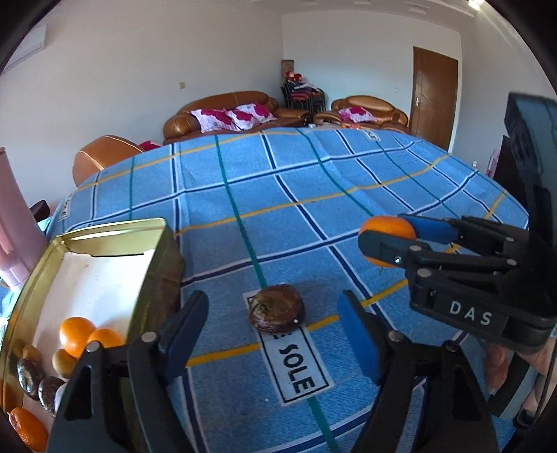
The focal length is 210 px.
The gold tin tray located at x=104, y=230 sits 17 cm from the camera.
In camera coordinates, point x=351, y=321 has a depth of 8 cm.
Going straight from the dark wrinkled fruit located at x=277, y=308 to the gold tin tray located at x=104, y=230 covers 19 cm.
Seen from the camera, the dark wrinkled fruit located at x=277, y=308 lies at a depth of 14 cm.
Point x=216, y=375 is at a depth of 12 cm.
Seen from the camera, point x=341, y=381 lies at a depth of 11 cm.
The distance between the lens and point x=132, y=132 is 181 cm.
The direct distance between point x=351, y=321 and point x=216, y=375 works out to 10 cm.
